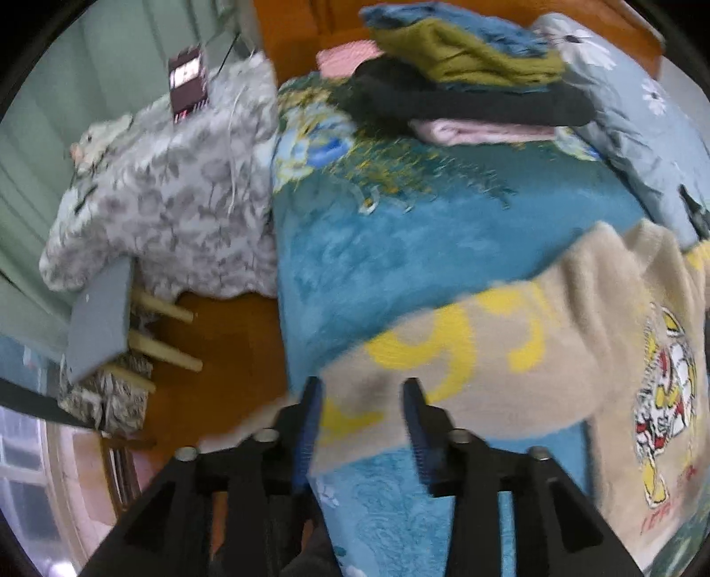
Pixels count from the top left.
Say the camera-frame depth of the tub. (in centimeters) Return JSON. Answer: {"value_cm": null}
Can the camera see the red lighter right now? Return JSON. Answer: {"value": false}
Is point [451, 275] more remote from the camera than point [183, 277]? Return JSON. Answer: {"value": false}
